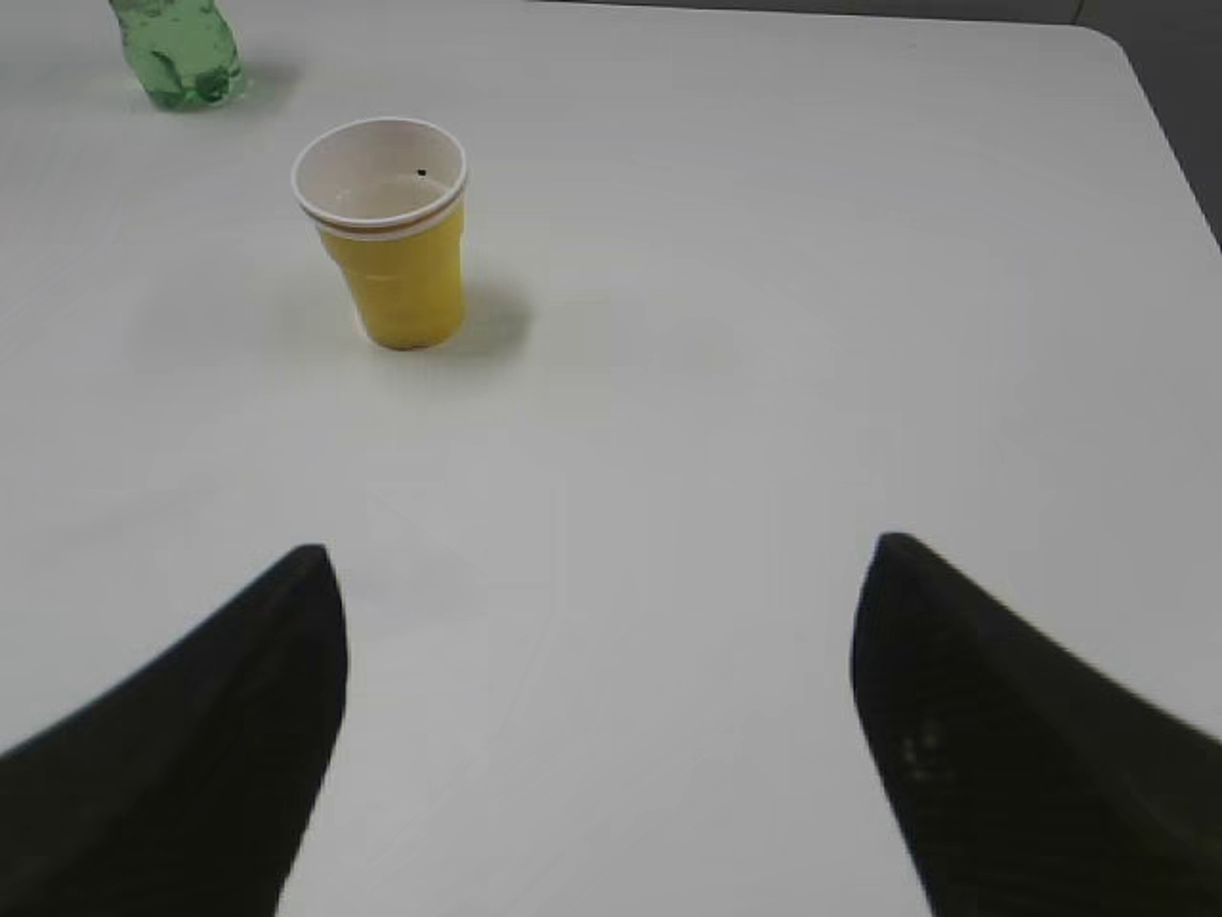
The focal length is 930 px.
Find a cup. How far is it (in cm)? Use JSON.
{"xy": [379, 182], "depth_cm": 41.0}
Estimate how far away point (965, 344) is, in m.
0.429
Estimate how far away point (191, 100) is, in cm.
53.1
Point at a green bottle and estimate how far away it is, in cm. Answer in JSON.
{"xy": [180, 48], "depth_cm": 50.8}
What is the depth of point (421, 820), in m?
0.296
